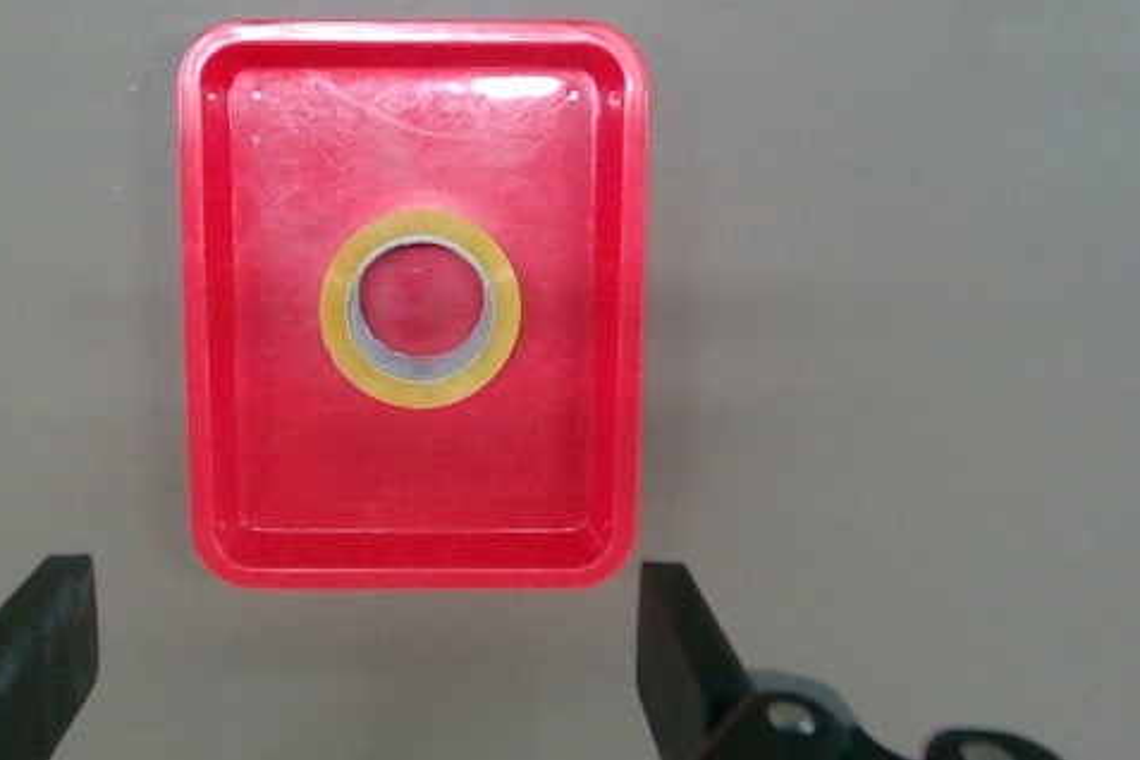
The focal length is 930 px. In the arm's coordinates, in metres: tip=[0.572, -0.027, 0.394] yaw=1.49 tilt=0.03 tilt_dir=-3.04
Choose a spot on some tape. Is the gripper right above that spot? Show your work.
Tape: at (421, 311)
Where the gripper would land: (418, 292)
Gap right in the image ~ 0.002 m
Gap up in the image ~ -0.012 m
Image right, in the arm's axes = (cos(yaw), sin(yaw)) = (cos(1.49), sin(1.49)) = (0.081, 0.997)
Image up, in the arm's axes = (-sin(yaw), cos(yaw)) = (-0.997, 0.081)
Move = gap right * image right + gap up * image up = 0.002 * (0.081, 0.997) + (-0.012) * (-0.997, 0.081) = (0.012, 0.001) m
New position = tip + move = (0.572, -0.027) + (0.012, 0.001) = (0.584, -0.026) m
Length of the move = sqrt(0.012**2 + 0.001**2) = 0.012 m
Lined up (within 0.02 m)? 0.012 < 0.02, so yes
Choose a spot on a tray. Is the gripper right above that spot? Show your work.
Tray: at (240, 460)
Where the gripper would land: (418, 292)
Gap right in the image ~ -0.111 m
Gap up in the image ~ -0.104 m
Image right, in the arm's axes = (cos(yaw), sin(yaw)) = (cos(1.49), sin(1.49)) = (0.081, 0.997)
Image up, in the arm's axes = (-sin(yaw), cos(yaw)) = (-0.997, 0.081)
Move = gap right * image right + gap up * image up = -0.111 * (0.081, 0.997) + (-0.104) * (-0.997, 0.081) = (0.095, -0.119) m
New position = tip + move = (0.572, -0.027) + (0.095, -0.119) = (0.667, -0.146) m
Length of the move = sqrt(0.095**2 + (-0.119)**2) = 0.152 m
Lined up (within 0.02 m)? 0.152 >= 0.02, so no
